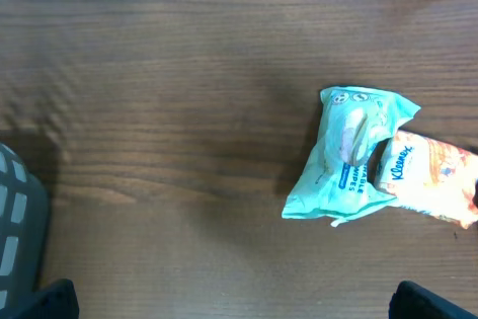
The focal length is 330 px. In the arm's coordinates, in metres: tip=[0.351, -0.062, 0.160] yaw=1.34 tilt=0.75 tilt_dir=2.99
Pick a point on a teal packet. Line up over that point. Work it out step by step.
Teal packet: at (333, 192)
Spot straight below the gripper: (245, 288)
Error right in the picture: about 0.062 m
Error up in the picture: about 0.065 m
Picture right, in the arm's axes = (cos(yaw), sin(yaw)) = (cos(1.34), sin(1.34)) = (0.229, 0.973)
Picture up, in the arm's axes = (-sin(yaw), cos(yaw)) = (-0.973, 0.229)
Move = error right * picture right + error up * picture up = 0.062 * (0.229, 0.973) + 0.065 * (-0.973, 0.229) = (-0.049, 0.075) m
New position = tip + move = (0.351, -0.062) + (-0.049, 0.075) = (0.302, 0.013) m
Distance to move = sqrt((-0.049)^2 + 0.075^2) = 0.090 m
Already lined up (within 0.02 m)? 0.090 >= 0.02, so no
